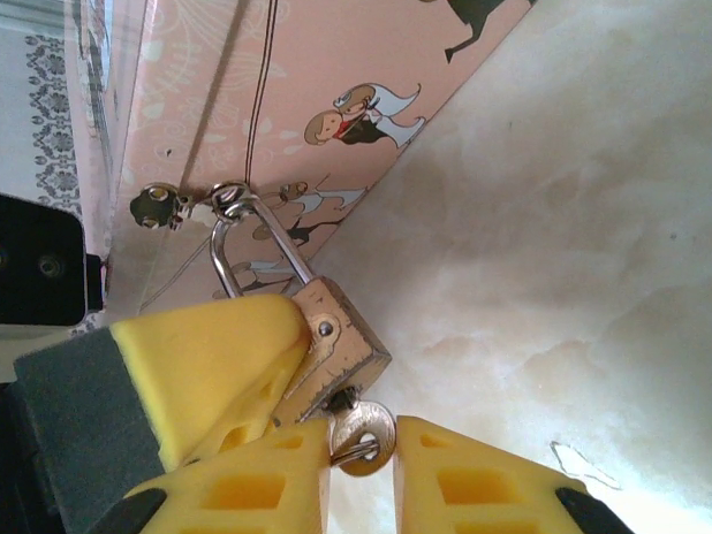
Query: Checking: how far is the key located at (364, 434) from the padlock located at (336, 346)?
Result: Straight-line distance, the key located at (364, 434) to the padlock located at (336, 346): 1.9 cm.
Query: How far away from the viewer does the desk located at (565, 220) sit?
Result: The camera is separated from the desk located at (565, 220) by 10.9 cm.
Query: Which one is less deep in the scene, the key located at (364, 434) or the pink tin located at (278, 105)?
Result: In this photo, of the key located at (364, 434) and the pink tin located at (278, 105), the one closer to the camera is the key.
Query: camera to the point at (5, 113) distance pls
Result: The point at (5, 113) sits 64.7 cm from the camera.
Query: How far back from the lens is the point at (320, 88)?
Result: Relative to the camera, the point at (320, 88) sits at a depth of 11.5 cm.
